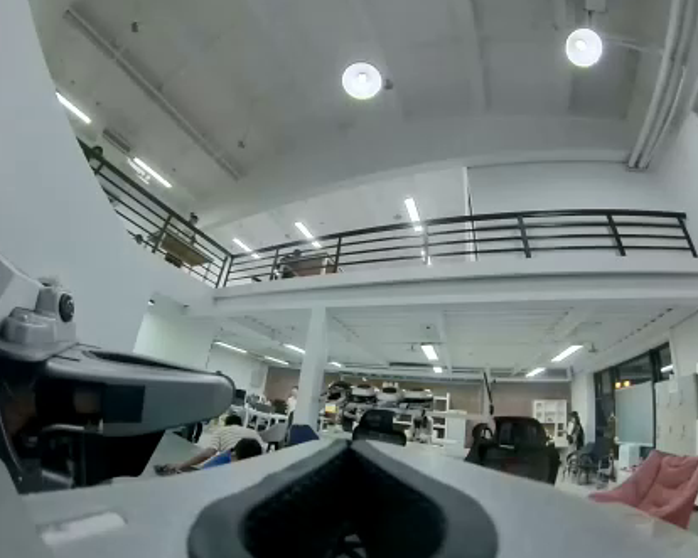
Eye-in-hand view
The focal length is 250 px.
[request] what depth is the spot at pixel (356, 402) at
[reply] The camera is 9.5 feet from the spot at pixel (356, 402).
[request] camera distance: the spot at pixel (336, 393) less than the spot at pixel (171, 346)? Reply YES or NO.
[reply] YES
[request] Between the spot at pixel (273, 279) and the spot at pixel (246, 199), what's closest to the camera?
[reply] The spot at pixel (273, 279), it seems.
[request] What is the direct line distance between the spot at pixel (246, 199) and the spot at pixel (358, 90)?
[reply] My estimate is 12.5 feet.
